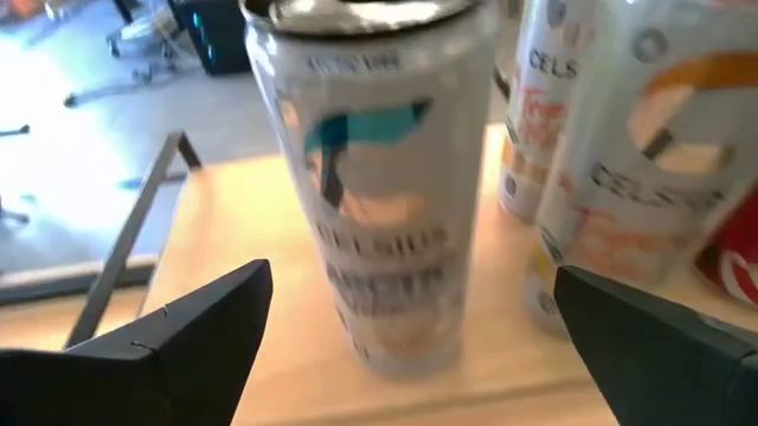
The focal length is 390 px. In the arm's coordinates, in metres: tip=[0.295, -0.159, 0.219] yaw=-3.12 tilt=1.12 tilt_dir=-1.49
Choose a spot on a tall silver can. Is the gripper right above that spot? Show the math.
Tall silver can: at (372, 69)
Going straight down, the gripper lands at: (433, 388)
Gap right in the image: about -0.007 m
Gap up in the image: about 0.010 m
Image right, in the arm's axes = (cos(yaw), sin(yaw)) = (cos(-3.12), sin(-3.12)) = (-1.000, -0.022)
Image up, in the arm's axes = (-sin(yaw), cos(yaw)) = (0.022, -1.000)
Move = gap right * image right + gap up * image up = -0.007 * (-1.000, -0.022) + 0.010 * (0.022, -1.000) = (0.007, -0.010) m
Goal = tip + move = (0.295, -0.159) + (0.007, -0.010) = (0.302, -0.169) m
Length of the move = sqrt(0.007^2 + (-0.010)^2) = 0.012 m
Lined up (within 0.02 m)? 0.012 < 0.02, so yes
